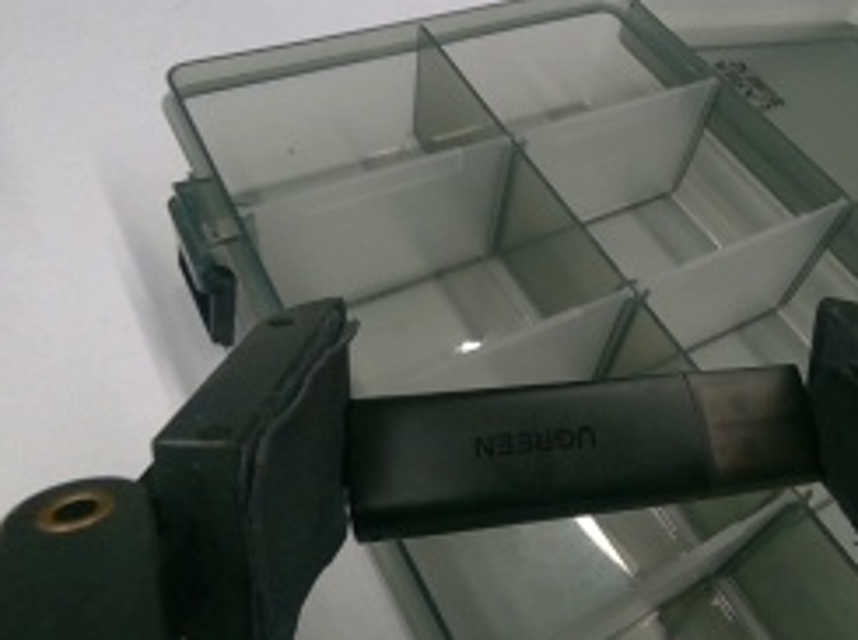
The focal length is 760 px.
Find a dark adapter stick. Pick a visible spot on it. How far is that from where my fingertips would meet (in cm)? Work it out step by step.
Where the fingertips would meet: at (577, 344), depth ~ 11.2 cm
Dark adapter stick: at (572, 449), depth ~ 8.5 cm
Forward = object depth - fingertip depth = 8.5 - 11.2 = -2.7 cm
Right of the fingertips ~ -0.3 cm
Down from the fingertips ~ 1.0 cm
Straight-line distance = sqrt(forward**2 + right**2 + down**2) = sqrt((-2.7)**2 + (-0.3)**2 + 1.0**2) = 2.9 cm
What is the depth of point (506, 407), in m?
0.086
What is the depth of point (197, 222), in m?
0.157
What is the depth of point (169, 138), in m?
0.217
